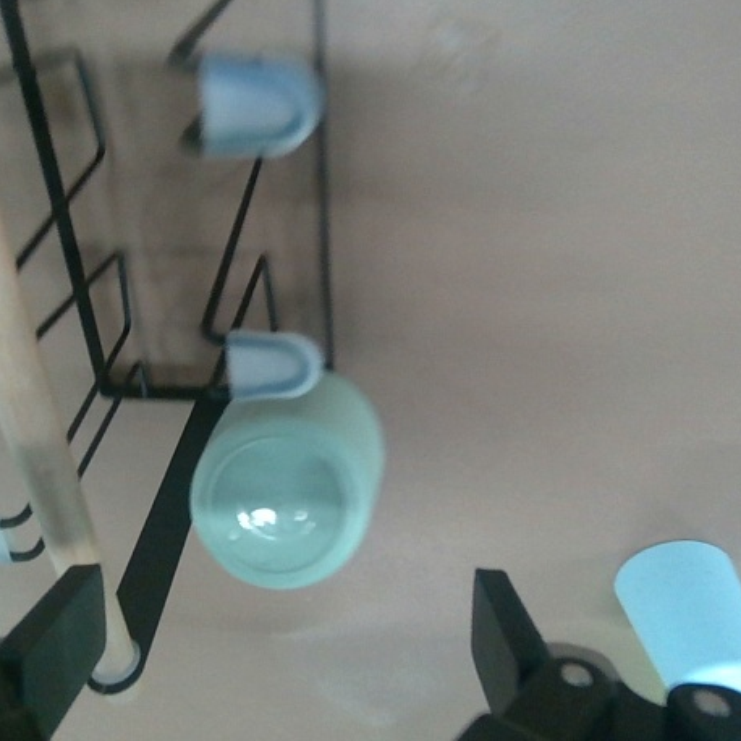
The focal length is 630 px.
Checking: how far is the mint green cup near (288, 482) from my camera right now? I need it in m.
It's about 0.200 m away.
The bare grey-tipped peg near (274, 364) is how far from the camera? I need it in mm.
It's 168 mm away.
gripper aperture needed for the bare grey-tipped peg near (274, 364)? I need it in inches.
Just about 1.0 in.
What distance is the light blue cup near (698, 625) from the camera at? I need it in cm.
Roughly 36.6 cm from the viewpoint.
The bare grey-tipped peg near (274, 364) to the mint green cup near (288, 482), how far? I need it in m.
About 0.050 m apart.
